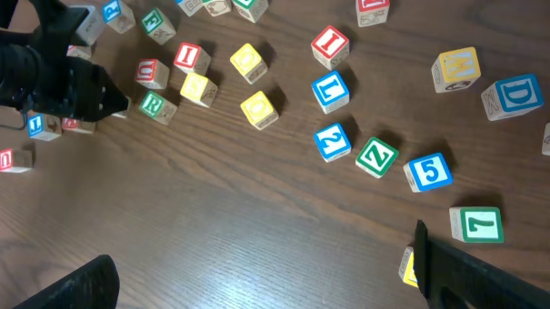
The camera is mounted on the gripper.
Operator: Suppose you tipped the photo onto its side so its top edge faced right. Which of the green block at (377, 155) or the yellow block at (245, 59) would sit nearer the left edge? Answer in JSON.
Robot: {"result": "the green block"}
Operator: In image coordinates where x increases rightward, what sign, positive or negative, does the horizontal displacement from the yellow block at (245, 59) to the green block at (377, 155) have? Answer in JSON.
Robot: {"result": "positive"}
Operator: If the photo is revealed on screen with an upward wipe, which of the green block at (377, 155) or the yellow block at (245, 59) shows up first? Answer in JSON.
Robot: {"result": "the green block"}
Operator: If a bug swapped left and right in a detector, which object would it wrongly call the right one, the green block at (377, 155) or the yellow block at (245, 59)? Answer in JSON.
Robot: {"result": "the yellow block"}
